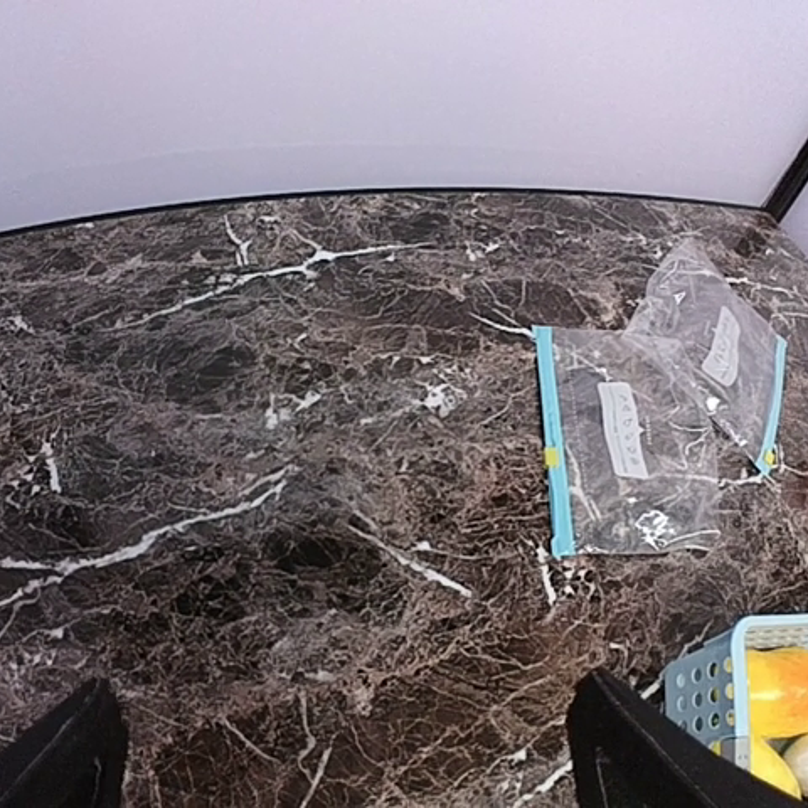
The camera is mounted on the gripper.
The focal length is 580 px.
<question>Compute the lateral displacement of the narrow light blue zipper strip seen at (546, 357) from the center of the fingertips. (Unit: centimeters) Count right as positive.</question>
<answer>16.2</answer>
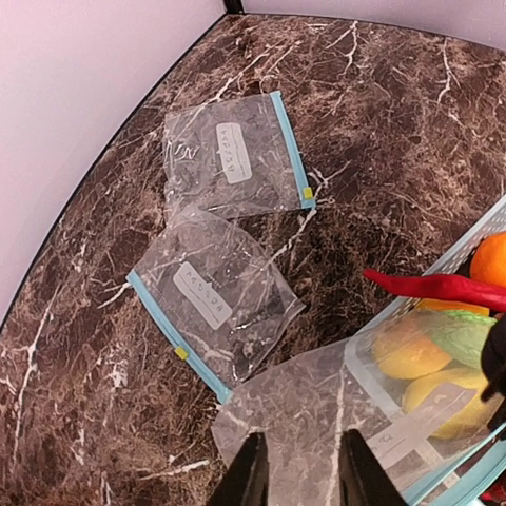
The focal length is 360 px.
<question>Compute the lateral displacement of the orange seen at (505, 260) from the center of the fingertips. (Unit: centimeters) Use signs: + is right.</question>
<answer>18.2</answer>
